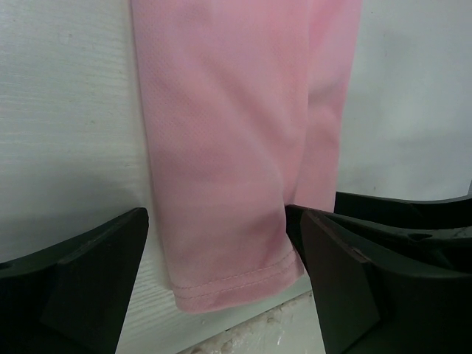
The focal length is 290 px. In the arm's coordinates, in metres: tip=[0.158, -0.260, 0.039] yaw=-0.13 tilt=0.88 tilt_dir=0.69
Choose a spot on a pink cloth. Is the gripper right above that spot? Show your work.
Pink cloth: at (245, 77)
Where the gripper would land: (212, 209)
Error right in the image ≈ 0.024 m
Error up in the image ≈ 0.068 m
Image right, in the arm's axes = (cos(yaw), sin(yaw)) = (cos(-0.13), sin(-0.13)) = (0.992, -0.130)
Image up, in the arm's axes = (-sin(yaw), cos(yaw)) = (0.130, 0.992)
Move = error right * image right + error up * image up = 0.024 * (0.992, -0.130) + 0.068 * (0.130, 0.992) = (0.033, 0.064) m
Target = tip + move = (0.158, -0.260) + (0.033, 0.064) = (0.191, -0.196) m
Distance to move = sqrt(0.033^2 + 0.064^2) = 0.072 m
Lined up (within 0.02 m)? 0.072 >= 0.02, so no
